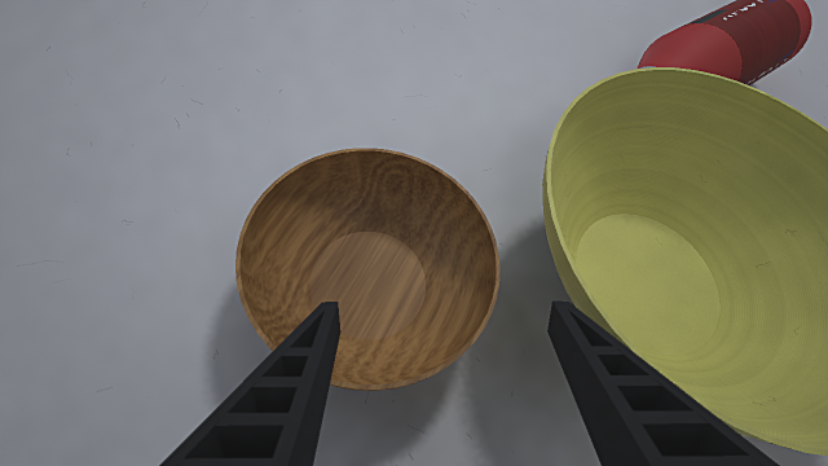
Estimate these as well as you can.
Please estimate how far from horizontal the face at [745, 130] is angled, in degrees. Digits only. 64
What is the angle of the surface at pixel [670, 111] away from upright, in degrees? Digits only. 29
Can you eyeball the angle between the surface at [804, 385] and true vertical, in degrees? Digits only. 35
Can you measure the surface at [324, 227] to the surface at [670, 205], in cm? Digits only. 17.5
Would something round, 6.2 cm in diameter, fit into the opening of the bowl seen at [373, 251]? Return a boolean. true
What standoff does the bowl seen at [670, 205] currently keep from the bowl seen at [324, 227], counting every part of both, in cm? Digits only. 1.9
